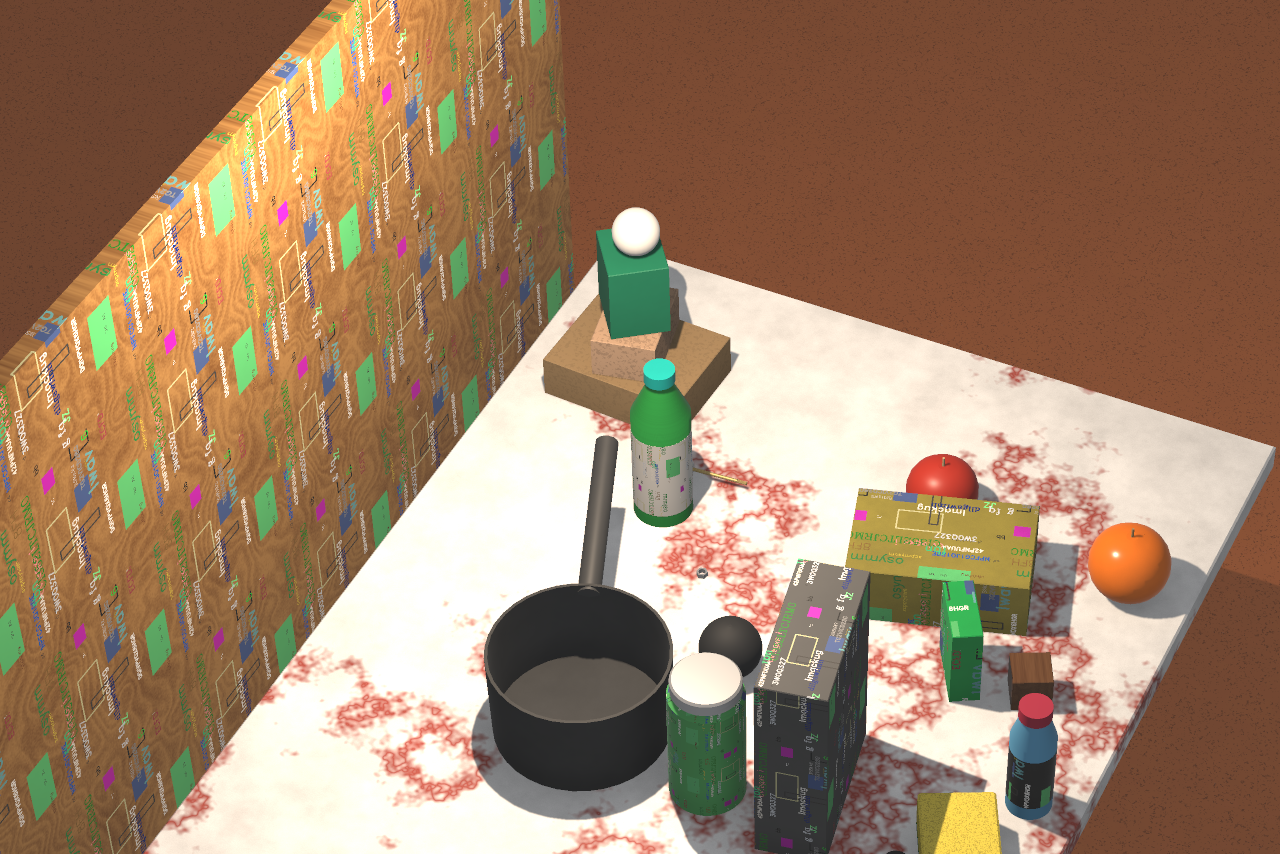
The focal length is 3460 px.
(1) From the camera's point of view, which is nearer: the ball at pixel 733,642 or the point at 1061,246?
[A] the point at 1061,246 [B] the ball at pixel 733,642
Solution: B
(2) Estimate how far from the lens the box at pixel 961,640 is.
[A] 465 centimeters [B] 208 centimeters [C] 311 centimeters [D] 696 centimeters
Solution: C
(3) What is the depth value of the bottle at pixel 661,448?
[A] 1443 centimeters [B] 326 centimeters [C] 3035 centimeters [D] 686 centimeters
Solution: B
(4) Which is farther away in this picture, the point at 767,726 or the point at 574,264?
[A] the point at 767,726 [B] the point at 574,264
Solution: B
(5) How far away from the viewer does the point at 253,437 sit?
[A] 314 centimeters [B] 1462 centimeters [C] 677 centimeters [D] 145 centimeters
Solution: A
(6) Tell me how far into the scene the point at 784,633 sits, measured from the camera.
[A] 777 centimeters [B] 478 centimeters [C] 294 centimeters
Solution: C
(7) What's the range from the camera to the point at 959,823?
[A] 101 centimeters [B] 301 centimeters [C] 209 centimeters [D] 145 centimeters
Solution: B
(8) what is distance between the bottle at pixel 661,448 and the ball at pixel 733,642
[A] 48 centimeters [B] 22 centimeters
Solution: B
